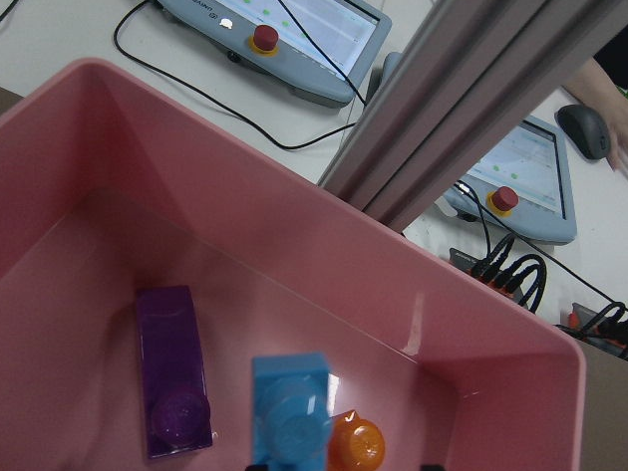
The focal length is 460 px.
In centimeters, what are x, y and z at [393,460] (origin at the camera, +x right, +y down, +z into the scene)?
(5.1, 14.5, 29.7)

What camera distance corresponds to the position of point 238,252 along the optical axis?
31.9 cm

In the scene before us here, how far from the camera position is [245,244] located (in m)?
0.311

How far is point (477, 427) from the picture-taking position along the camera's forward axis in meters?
0.305

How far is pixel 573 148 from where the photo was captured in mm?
764

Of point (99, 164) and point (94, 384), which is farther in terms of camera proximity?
point (99, 164)

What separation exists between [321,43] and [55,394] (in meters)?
0.514

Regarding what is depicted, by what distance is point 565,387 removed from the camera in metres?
0.259

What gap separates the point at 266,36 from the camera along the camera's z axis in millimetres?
541

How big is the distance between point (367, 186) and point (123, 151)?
152 millimetres

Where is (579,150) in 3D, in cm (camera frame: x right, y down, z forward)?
(43.9, -14.0, 76.7)

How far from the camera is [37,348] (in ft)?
0.840

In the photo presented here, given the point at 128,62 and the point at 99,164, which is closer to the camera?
the point at 99,164

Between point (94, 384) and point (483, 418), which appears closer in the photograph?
point (94, 384)

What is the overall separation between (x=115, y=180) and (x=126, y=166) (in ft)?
0.073

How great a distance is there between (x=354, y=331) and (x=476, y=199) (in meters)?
0.265

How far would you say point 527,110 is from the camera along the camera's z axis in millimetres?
212

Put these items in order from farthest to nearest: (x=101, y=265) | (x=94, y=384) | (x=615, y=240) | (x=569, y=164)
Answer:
(x=569, y=164)
(x=615, y=240)
(x=101, y=265)
(x=94, y=384)

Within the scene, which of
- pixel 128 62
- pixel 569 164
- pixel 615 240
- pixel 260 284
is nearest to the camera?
pixel 260 284

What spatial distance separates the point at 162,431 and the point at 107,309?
9.8cm

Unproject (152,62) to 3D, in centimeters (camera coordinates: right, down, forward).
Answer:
(-18.5, -19.9, 53.1)

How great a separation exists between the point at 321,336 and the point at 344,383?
3.5cm

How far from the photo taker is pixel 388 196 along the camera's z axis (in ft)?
0.924
